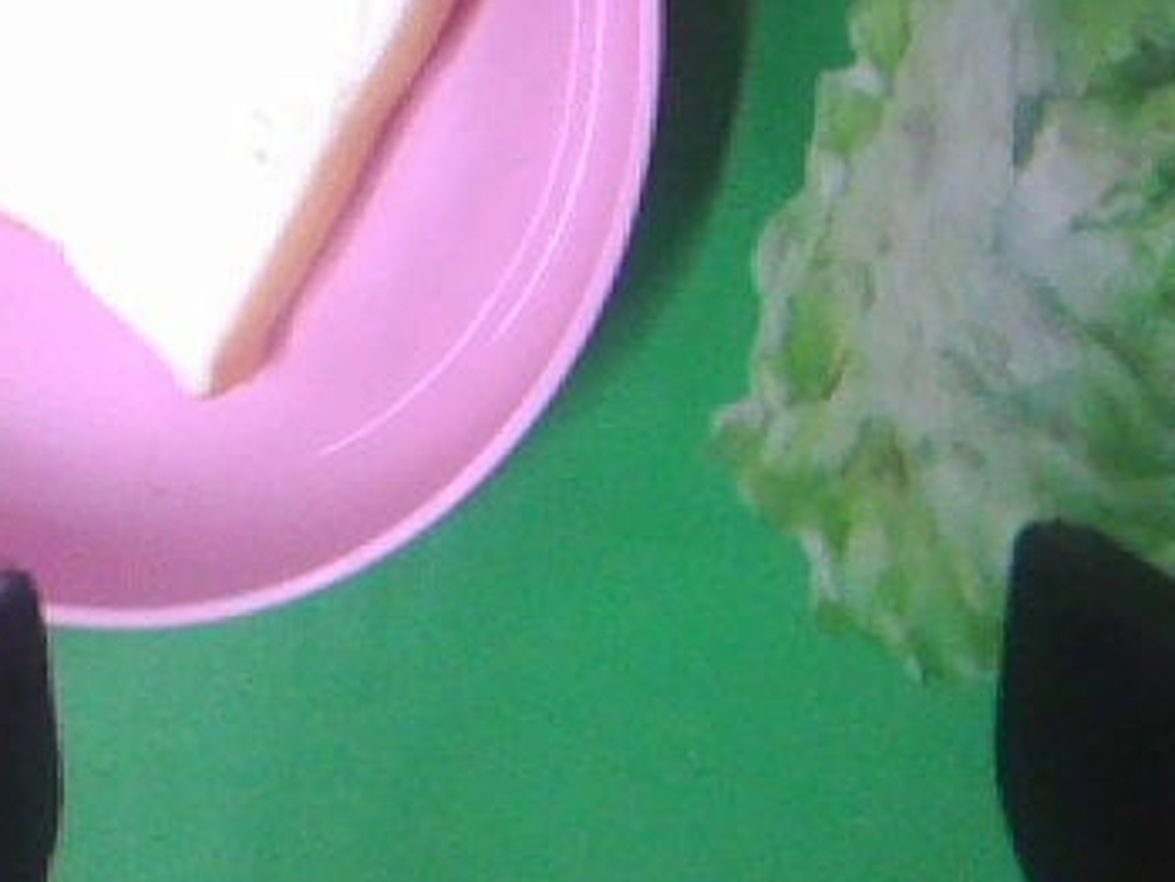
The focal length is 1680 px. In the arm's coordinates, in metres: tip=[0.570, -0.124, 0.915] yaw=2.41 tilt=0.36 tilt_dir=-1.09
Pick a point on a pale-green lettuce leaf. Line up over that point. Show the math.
Pale-green lettuce leaf: pixel (1001, 328)
Where the gripper would land: (811, 193)
Gap right in the picture ≈ 0.032 m
Gap up in the picture ≈ -0.005 m
Picture right, in the arm's axes = (cos(yaw), sin(yaw)) = (cos(2.41), sin(2.41)) = (-0.744, 0.668)
Picture up, in the arm's axes = (-sin(yaw), cos(yaw)) = (-0.668, -0.744)
Move = gap right · picture right + gap up · picture up = 0.032 · (-0.744, 0.668) + (-0.005) · (-0.668, -0.744) = (-0.020, 0.025) m
Target = tip + move = (0.570, -0.124) + (-0.020, 0.025) = (0.550, -0.099) m
Distance to move = √((-0.020)² + 0.025²) = 0.032 m
Already lined up (within 0.02 m)? 0.032 ≥ 0.02, so no
